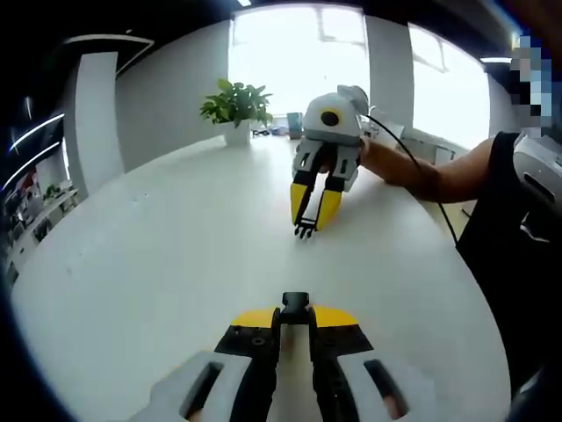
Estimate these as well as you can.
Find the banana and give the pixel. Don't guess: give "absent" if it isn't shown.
absent
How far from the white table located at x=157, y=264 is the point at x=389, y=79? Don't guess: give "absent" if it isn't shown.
2.690 metres.
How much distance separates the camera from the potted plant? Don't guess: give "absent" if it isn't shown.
0.736 metres.
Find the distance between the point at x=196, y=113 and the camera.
2.022 metres.
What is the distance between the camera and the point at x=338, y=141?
0.218 metres.
